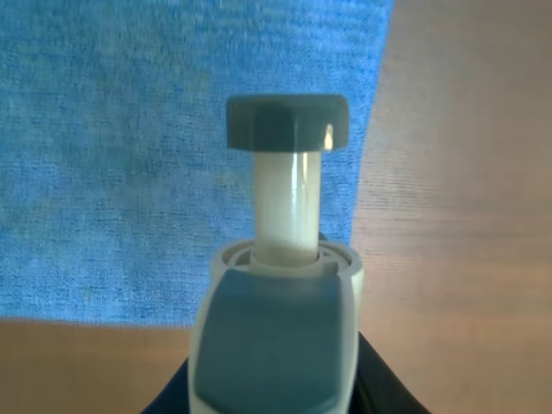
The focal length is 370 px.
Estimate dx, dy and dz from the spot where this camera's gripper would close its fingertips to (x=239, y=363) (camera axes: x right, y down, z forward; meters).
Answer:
(-0.005, -0.010, -0.035)

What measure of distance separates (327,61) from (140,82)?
0.371 ft

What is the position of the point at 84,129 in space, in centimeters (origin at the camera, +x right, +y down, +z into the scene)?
(-11.7, -4.7, 22.5)

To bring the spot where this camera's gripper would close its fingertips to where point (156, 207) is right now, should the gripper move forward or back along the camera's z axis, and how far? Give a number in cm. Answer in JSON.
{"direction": "forward", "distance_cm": 14.7}

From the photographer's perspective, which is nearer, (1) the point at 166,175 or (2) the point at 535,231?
(1) the point at 166,175

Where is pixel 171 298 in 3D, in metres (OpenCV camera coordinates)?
(-0.074, 0.065, 0.264)

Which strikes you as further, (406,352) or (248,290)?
(406,352)

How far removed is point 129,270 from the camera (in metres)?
0.254

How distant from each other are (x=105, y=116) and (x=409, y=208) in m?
0.210

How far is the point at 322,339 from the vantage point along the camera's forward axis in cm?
6.5

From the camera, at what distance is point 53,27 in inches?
8.22

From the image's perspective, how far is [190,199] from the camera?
244 mm

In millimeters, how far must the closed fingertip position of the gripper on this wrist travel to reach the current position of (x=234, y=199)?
158

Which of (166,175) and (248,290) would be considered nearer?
(248,290)

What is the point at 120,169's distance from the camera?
0.234m

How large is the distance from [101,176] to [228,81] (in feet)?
0.327

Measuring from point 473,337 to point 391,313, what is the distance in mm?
77

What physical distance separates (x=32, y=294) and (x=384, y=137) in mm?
263

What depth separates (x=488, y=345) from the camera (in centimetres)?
30.7

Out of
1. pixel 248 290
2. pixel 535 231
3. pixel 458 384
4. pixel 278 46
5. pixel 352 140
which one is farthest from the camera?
pixel 458 384

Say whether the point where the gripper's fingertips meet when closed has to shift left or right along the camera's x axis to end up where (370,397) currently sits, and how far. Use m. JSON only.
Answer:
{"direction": "right", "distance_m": 0.016}

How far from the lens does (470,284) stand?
28.8 cm

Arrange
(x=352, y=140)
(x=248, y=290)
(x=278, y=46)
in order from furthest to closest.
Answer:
(x=352, y=140)
(x=278, y=46)
(x=248, y=290)

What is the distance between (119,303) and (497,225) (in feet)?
0.919

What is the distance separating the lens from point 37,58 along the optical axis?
0.212m

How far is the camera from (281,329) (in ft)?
0.216

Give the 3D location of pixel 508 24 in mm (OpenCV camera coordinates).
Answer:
(147, -115, 236)
